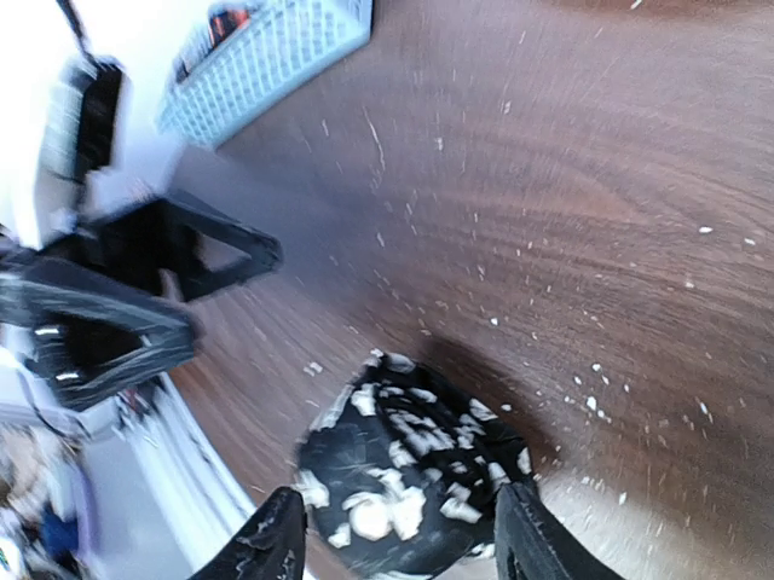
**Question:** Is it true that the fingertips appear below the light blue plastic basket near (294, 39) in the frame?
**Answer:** Yes.

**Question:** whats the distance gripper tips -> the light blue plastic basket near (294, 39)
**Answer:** Approximately 14.3 in.

